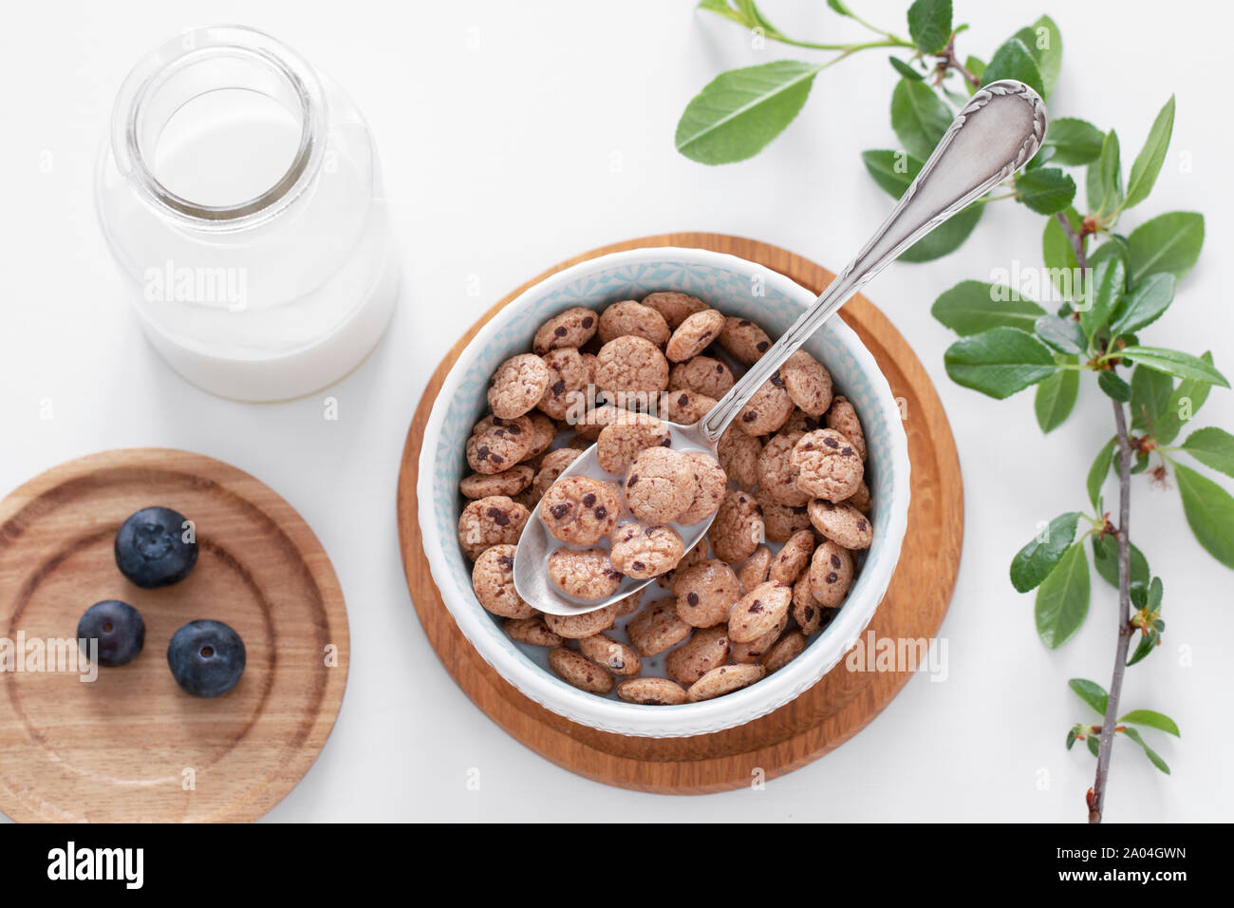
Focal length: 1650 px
Prompt: how wide is the spoon bowl at (547,543), more than 2 centimeters?
Response: yep

Prompt: In the real world, how wide is the wooden coaster at (793,718)? A rough figure will do.
Response: 15 centimeters, roughly.

Prompt: Tell me the width of the ceramic cereal bowl at (732,299) in the real world. A rough figure will do.
Response: Around 12 centimeters across.

